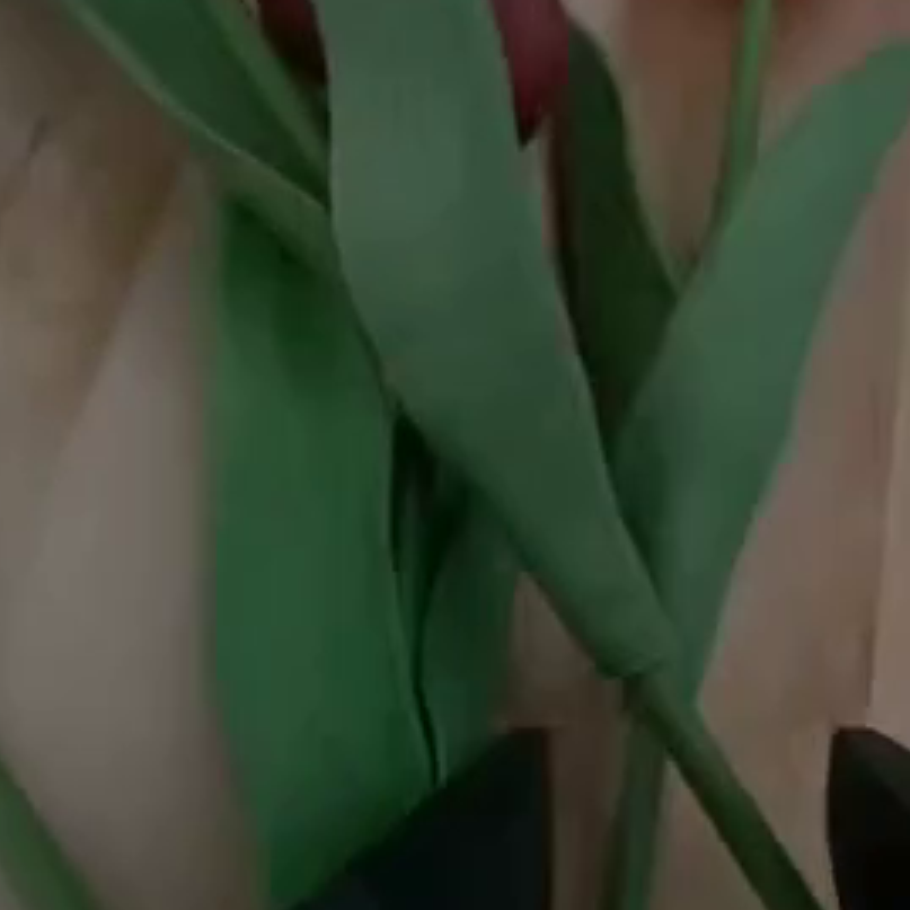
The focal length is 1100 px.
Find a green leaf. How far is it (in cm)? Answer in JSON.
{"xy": [312, 681], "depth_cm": 10.8}
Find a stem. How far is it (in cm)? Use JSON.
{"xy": [42, 877], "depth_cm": 10.0}
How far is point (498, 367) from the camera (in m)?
0.097
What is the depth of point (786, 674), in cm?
13.5
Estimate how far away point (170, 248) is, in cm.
12.3
